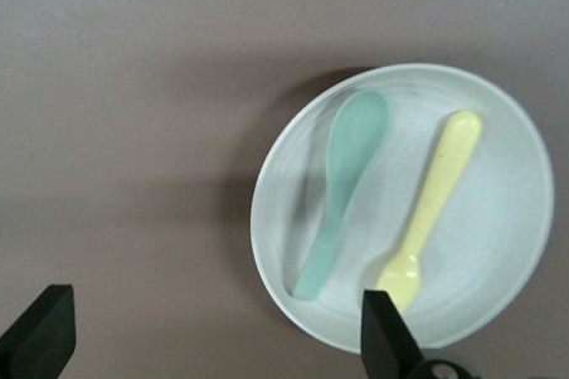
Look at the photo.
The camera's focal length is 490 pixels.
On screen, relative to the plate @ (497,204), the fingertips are lower.
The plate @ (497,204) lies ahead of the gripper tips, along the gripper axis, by 0.174 m.
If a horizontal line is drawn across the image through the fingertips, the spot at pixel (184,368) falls below it.
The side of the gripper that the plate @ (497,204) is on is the right.
